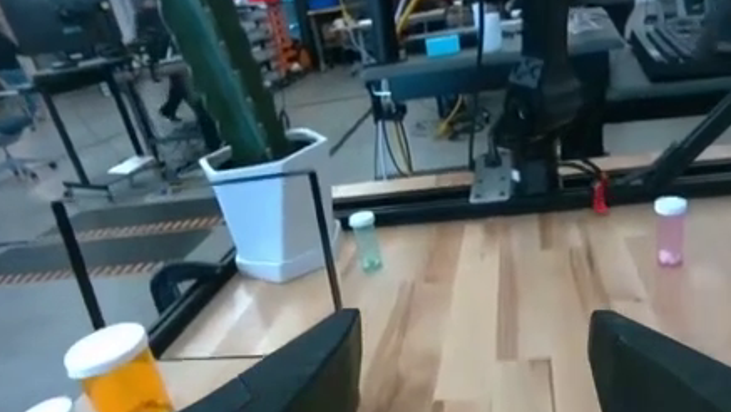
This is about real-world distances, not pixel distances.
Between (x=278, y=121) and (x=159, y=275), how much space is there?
217mm

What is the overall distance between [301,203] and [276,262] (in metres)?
0.074

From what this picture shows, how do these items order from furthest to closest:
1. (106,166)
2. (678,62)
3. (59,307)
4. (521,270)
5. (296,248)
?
1. (106,166)
2. (59,307)
3. (678,62)
4. (296,248)
5. (521,270)

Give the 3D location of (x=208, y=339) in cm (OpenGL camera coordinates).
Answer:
(-15.1, -13.0, -53.9)

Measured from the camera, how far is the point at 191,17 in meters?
0.550

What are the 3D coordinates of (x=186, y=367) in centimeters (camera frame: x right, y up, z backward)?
(-13.4, -12.3, -42.0)

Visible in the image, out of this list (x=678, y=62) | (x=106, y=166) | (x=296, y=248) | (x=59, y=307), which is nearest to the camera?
(x=296, y=248)

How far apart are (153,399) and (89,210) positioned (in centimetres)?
379.8

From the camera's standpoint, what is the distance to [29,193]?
4.378 m

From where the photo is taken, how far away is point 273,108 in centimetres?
62.6

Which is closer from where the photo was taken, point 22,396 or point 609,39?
point 609,39

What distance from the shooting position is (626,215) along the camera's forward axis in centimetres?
58.8

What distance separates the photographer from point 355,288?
569mm

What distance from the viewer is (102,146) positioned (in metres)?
4.342

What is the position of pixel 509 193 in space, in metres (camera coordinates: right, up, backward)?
(0.181, 0.015, -0.664)

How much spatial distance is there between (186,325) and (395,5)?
0.659 m

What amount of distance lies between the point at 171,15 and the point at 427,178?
39.3 cm

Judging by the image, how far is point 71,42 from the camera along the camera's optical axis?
3743 millimetres

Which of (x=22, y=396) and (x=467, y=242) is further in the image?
(x=22, y=396)

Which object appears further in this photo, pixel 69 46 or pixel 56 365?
pixel 69 46

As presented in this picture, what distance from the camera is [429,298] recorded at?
1.703 feet

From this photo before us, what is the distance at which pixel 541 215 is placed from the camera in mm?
635

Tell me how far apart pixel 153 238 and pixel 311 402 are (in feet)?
10.295
